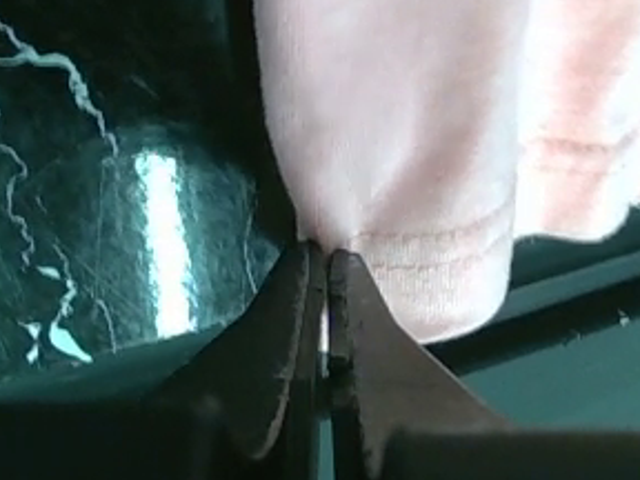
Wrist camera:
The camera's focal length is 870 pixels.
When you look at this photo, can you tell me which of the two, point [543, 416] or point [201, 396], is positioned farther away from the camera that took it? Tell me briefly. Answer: Point [543, 416], it's more distant.
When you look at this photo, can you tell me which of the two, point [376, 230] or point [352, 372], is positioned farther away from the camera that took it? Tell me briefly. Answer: Point [376, 230], it's more distant.
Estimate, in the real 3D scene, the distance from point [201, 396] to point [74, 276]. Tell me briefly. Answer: approx 7.6 centimeters
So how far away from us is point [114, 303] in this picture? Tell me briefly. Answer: Around 16.1 centimeters.
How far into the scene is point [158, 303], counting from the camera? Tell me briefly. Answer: 16.5 centimeters or so.
